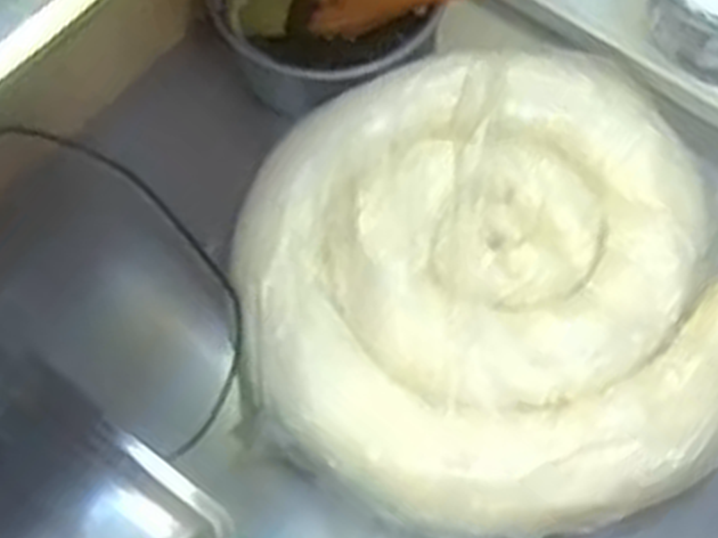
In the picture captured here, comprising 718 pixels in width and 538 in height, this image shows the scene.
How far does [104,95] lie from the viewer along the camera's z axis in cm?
77.3

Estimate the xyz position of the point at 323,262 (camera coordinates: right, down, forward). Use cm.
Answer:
(-1.8, -0.3, 68.7)

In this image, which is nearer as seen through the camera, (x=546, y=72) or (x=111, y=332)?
(x=546, y=72)

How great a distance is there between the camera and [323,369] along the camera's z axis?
666 millimetres

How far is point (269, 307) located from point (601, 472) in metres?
0.190

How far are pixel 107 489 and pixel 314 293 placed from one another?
0.158 meters

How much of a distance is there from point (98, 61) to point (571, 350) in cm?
31.9

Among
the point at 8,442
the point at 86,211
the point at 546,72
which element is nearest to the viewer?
the point at 8,442

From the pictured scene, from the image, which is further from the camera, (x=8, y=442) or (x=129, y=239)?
(x=129, y=239)

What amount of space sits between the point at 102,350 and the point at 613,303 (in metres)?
0.349

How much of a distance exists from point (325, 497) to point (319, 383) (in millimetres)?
64

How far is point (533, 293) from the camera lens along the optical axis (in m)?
0.668

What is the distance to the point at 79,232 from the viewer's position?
845 millimetres

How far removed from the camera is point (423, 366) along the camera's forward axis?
0.662m

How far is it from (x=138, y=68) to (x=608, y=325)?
1.044ft

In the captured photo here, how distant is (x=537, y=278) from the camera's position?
672 millimetres

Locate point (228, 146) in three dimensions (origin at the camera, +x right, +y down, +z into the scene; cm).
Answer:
(-7.8, -7.3, 81.9)

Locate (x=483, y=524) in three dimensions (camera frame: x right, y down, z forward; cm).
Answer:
(6.2, 12.7, 63.9)

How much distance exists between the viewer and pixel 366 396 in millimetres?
660

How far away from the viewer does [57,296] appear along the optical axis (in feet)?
2.752

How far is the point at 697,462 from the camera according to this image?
63.7 centimetres

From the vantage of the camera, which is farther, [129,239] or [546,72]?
[129,239]

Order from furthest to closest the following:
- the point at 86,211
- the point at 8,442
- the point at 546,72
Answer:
the point at 86,211
the point at 546,72
the point at 8,442
